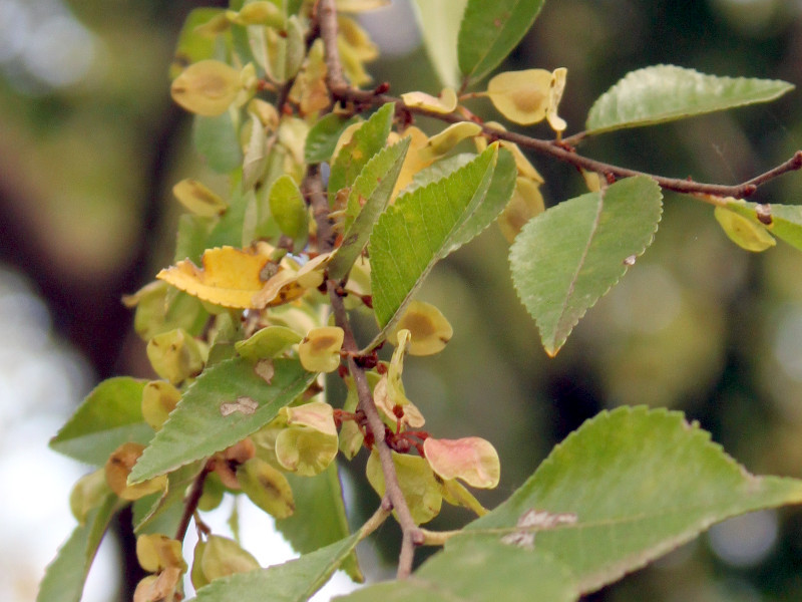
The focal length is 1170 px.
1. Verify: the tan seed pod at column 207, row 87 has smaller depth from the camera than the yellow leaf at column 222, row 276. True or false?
false
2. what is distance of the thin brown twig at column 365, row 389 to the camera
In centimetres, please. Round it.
Its depth is about 16 centimetres.
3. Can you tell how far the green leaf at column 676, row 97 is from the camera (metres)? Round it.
Depth: 0.18 metres.
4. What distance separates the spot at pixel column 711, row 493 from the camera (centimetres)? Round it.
Close to 13 centimetres.
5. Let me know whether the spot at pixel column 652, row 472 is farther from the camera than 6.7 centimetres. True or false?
true
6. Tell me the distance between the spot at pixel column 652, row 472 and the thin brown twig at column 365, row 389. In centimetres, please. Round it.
Roughly 4 centimetres.
